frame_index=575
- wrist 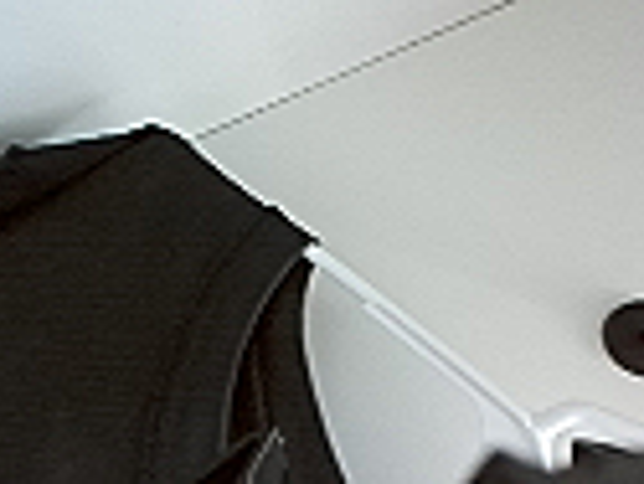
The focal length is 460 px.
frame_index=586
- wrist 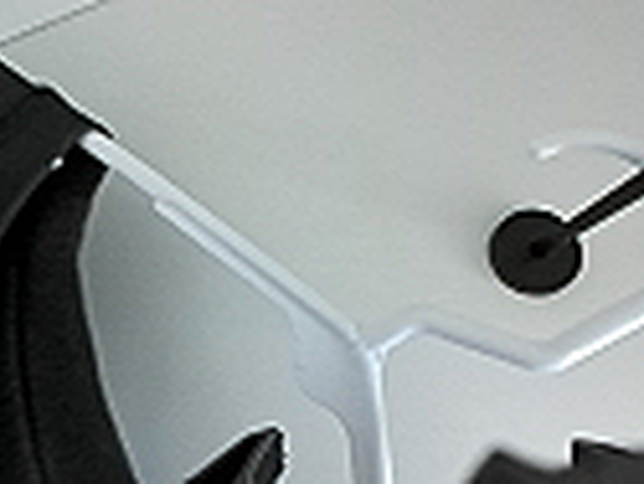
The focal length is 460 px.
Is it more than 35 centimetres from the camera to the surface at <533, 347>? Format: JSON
{"answer": false}
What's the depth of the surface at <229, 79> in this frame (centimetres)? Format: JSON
{"answer_cm": 25.7}
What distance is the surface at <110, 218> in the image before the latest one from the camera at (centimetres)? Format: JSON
{"answer_cm": 23.6}
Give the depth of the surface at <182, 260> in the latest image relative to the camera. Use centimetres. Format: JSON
{"answer_cm": 23.4}
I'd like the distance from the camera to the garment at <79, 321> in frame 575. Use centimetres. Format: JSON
{"answer_cm": 21.7}
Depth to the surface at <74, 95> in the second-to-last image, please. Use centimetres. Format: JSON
{"answer_cm": 25.8}
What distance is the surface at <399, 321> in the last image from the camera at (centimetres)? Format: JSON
{"answer_cm": 22.3}
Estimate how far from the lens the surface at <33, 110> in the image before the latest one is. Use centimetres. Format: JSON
{"answer_cm": 25.6}
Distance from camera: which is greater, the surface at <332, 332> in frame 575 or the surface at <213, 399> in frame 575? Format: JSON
{"answer": "surface at <332, 332> in frame 575"}
